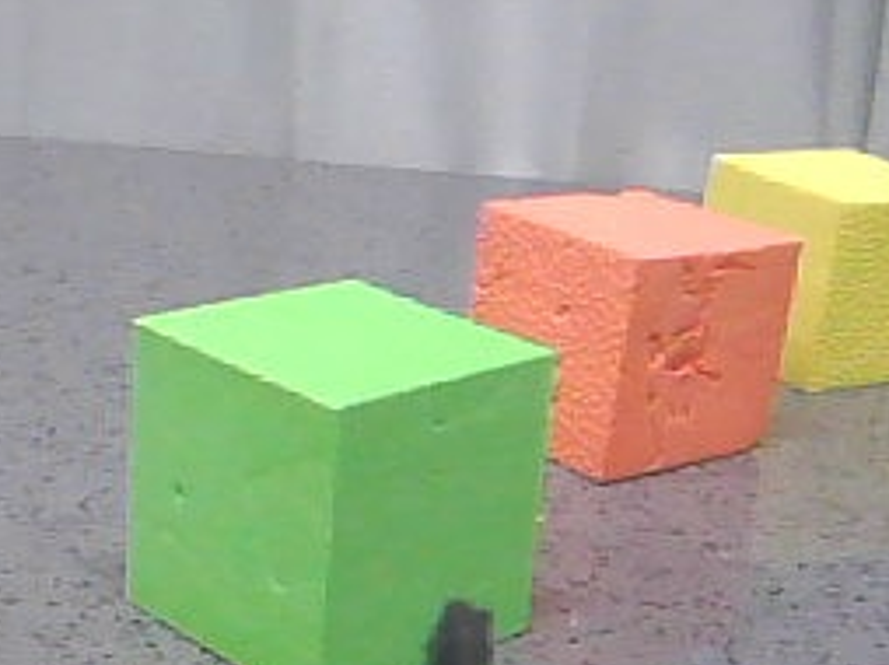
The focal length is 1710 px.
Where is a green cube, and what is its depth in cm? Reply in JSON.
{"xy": [334, 488], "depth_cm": 30.4}
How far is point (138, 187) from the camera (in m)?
0.702
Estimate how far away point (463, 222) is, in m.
0.692
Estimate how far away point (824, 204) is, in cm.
51.0
